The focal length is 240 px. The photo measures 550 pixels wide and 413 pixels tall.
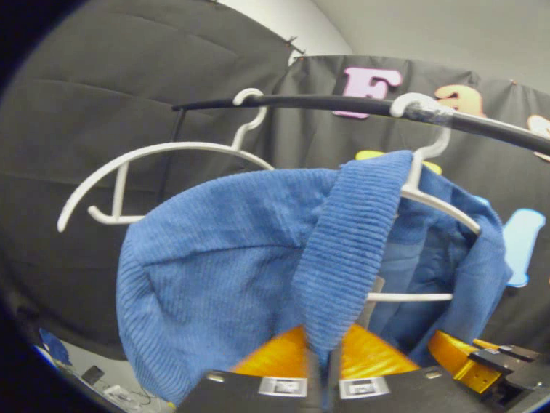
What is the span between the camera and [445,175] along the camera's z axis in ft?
2.119

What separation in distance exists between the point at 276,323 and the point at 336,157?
34.23 inches

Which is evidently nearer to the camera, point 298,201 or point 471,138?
point 298,201

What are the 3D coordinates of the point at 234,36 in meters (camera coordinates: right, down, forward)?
(-0.274, -0.991, 0.893)

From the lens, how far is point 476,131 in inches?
4.97

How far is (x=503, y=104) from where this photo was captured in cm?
48.6

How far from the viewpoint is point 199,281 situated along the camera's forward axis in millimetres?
150

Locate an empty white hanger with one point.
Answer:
[171, 147]

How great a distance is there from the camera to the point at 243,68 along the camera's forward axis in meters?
0.984

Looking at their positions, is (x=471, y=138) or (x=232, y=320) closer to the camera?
(x=232, y=320)

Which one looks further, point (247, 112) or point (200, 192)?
point (247, 112)

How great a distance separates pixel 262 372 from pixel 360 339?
0.057 meters

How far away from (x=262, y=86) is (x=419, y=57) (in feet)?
7.854

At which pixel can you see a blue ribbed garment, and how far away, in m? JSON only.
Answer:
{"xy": [216, 263], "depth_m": 0.153}

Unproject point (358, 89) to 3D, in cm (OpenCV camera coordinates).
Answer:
(36.5, -62.2, 90.3)

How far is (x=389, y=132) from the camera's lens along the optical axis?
2.659ft

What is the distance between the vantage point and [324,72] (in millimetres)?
1027

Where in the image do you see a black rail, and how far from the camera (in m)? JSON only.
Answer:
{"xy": [506, 129], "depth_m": 0.102}

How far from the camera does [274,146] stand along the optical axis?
3.399 feet

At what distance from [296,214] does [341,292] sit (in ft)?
0.215
